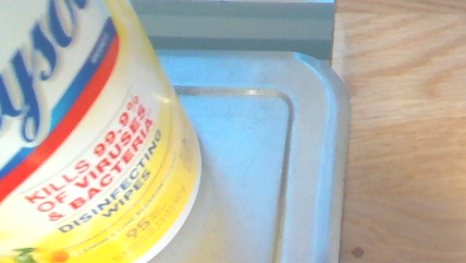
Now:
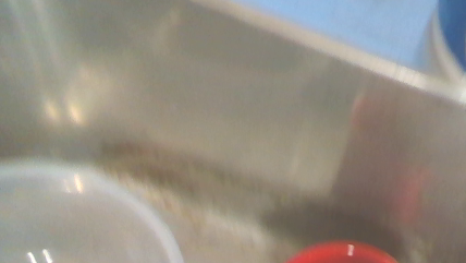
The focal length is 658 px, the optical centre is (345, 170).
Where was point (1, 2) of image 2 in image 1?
out of view
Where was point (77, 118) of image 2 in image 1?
out of view
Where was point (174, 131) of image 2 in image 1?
out of view
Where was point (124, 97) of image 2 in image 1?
out of view
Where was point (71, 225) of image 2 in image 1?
out of view
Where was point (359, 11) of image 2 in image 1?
out of view
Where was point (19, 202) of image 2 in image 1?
out of view
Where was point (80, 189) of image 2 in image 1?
out of view
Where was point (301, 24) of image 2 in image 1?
out of view
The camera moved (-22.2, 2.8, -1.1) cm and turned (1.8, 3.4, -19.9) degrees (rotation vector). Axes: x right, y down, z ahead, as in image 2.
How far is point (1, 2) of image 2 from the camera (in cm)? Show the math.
Same point in image 1: out of view, so can't triangulate
Depth: about 30.4 cm
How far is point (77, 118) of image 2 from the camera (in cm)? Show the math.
Same point in image 1: out of view, so can't triangulate
Depth: about 37.4 cm
